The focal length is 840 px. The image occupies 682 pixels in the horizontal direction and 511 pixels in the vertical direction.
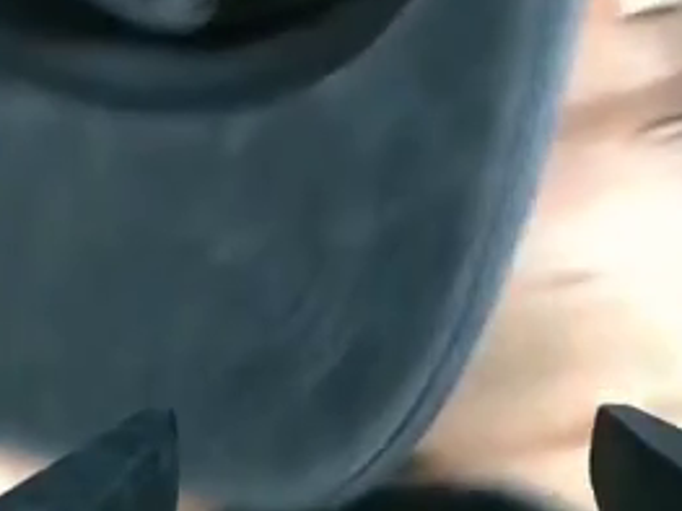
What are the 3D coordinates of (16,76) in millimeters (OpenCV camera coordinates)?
(-68, -37, 175)

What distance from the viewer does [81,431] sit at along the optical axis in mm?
171

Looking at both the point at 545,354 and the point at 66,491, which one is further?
the point at 545,354

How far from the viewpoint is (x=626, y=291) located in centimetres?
17.7

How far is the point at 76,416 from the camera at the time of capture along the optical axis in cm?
17.1

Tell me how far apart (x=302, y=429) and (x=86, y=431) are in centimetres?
4.5

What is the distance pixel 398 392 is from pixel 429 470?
0.03 metres

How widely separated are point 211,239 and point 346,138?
0.04 m

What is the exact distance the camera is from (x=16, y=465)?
17.2 cm

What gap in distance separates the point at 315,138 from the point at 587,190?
0.193 ft

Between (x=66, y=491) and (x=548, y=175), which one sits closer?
(x=66, y=491)

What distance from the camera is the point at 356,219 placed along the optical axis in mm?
164

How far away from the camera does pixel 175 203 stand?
0.568 feet

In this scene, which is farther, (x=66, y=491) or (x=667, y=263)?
(x=667, y=263)

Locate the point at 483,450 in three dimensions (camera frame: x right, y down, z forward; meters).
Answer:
(0.030, 0.041, 0.175)

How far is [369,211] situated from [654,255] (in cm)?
6.3

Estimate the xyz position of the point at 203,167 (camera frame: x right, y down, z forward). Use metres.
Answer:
(-0.028, -0.018, 0.173)

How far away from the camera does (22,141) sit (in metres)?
0.17

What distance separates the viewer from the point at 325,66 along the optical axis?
16.6 cm

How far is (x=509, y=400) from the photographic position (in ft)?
0.58

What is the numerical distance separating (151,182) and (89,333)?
34 millimetres
